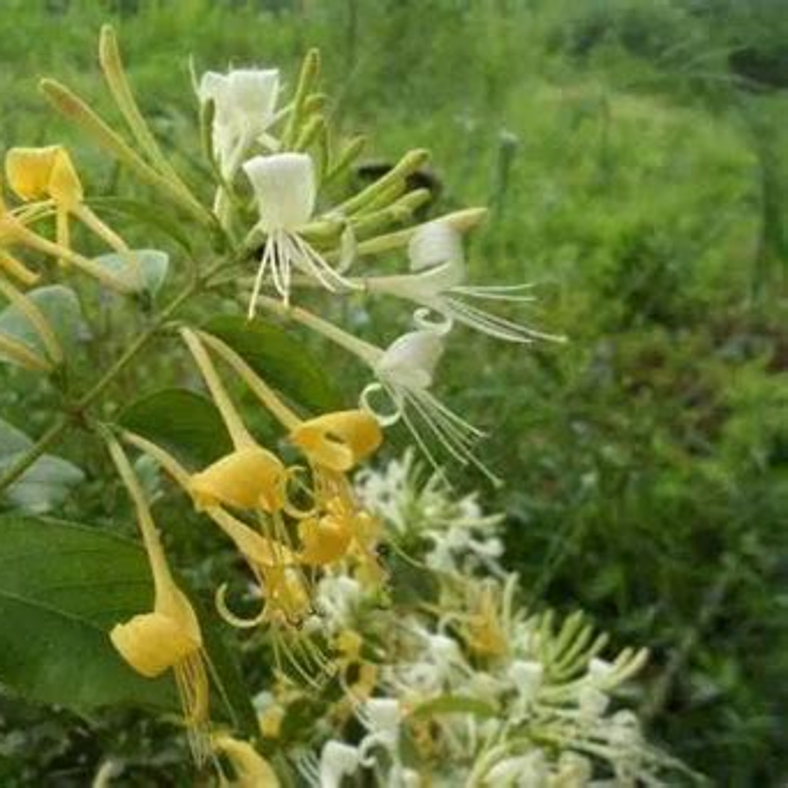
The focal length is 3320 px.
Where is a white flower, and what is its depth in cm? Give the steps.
Position in the image: (451, 278)
Endpoints: (407, 246), (560, 340)
Apparent size = sqrt((560 - 407)^2 + (340 - 246)^2) = 180 px
True size: about 2.5 cm
Distance from the camera = focal length * true size / apparent size = 3320 * 2.5 / 180 = 46.1 cm
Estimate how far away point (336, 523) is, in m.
0.436
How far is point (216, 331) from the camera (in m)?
0.460
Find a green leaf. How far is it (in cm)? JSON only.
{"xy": [58, 613], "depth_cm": 44.7}
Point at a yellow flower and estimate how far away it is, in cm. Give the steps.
Position in the image: (165, 622)
Endpoints: (109, 435), (199, 759)
Apparent size = sqrt((199 - 109)^2 + (759 - 435)^2) = 336 px
True size: about 4.3 cm
Distance from the camera = focal length * true size / apparent size = 3320 * 4.3 / 336 = 42.5 cm
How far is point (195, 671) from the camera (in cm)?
43.9
